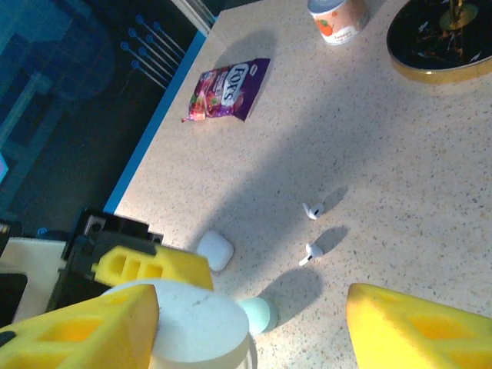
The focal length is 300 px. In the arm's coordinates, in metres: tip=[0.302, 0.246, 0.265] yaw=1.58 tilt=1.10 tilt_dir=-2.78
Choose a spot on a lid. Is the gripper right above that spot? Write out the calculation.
Lid: at (181, 324)
Where the gripper would land: (406, 339)
Gap right in the picture ≈ -0.021 m
Gap up in the picture ≈ -0.006 m (measured parallel to the ground, though from here the point appears above the landing spot)
Picture right, in the arm's axes = (cos(yaw), sin(yaw)) = (cos(1.58), sin(1.58)) = (-0.009, 1.000)
Picture up, in the arm's axes = (-sin(yaw), cos(yaw)) = (-1.000, -0.009)
Move = gap right * picture right + gap up * picture up = -0.021 * (-0.009, 1.000) + (-0.006) * (-1.000, -0.009) = (0.006, -0.021) m
Target = tip + move = (0.302, 0.246) + (0.006, -0.021) = (0.308, 0.225) m
Distance to move = sqrt(0.006^2 + (-0.021)^2) = 0.022 m
Lined up (within 0.02 m)? 0.022 >= 0.02, so no
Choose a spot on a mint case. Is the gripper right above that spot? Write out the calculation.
Mint case: at (260, 314)
Where the gripper would land: (406, 339)
Gap right in the picture ≈ -0.142 m
Gap up in the picture ≈ 0.032 m
Picture right, in the arm's axes = (cos(yaw), sin(yaw)) = (cos(1.58), sin(1.58)) = (-0.009, 1.000)
Picture up, in the arm's axes = (-sin(yaw), cos(yaw)) = (-1.000, -0.009)
Move = gap right * picture right + gap up * picture up = -0.142 * (-0.009, 1.000) + 0.032 * (-1.000, -0.009) = (-0.031, -0.142) m
Target = tip + move = (0.302, 0.246) + (-0.031, -0.142) = (0.271, 0.104) m
Distance to move = sqrt((-0.031)^2 + (-0.142)^2) = 0.145 m
Lined up (within 0.02 m)? 0.145 >= 0.02, so no
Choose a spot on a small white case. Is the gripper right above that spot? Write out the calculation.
Small white case: at (214, 251)
Where the gripper would land: (406, 339)
Gap right in the picture ≈ -0.218 m
Gap up in the picture ≈ 0.121 m
Picture right, in the arm's axes = (cos(yaw), sin(yaw)) = (cos(1.58), sin(1.58)) = (-0.009, 1.000)
Picture up, in the arm's axes = (-sin(yaw), cos(yaw)) = (-1.000, -0.009)
Move = gap right * picture right + gap up * picture up = -0.218 * (-0.009, 1.000) + 0.121 * (-1.000, -0.009) = (-0.119, -0.219) m
Target = tip + move = (0.302, 0.246) + (-0.119, -0.219) = (0.183, 0.027) m
Distance to move = sqrt((-0.119)^2 + (-0.219)^2) = 0.249 m
Lined up (within 0.02 m)? 0.249 >= 0.02, so no
